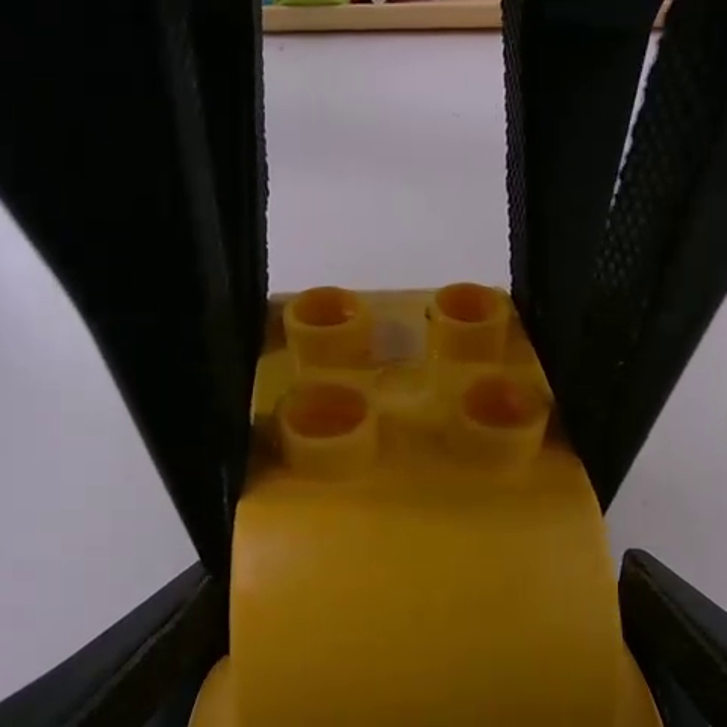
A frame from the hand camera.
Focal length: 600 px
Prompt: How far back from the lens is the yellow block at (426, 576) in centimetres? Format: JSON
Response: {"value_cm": 5.2}

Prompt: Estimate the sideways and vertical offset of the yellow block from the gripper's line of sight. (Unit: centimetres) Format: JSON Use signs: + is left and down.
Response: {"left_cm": 0.1, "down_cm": -3.4}

